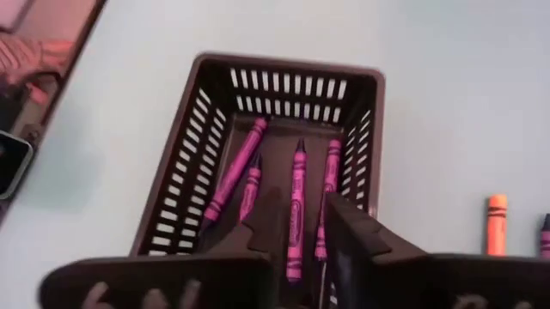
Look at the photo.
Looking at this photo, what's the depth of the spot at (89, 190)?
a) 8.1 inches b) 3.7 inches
a
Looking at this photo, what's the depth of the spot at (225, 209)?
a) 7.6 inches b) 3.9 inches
a
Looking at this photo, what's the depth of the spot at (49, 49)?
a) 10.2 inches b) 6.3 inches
a
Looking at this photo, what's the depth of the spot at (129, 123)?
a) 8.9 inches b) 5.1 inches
a
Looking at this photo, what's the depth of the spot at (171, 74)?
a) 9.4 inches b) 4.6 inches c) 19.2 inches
a
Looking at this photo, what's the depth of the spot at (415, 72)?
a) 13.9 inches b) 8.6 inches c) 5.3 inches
b
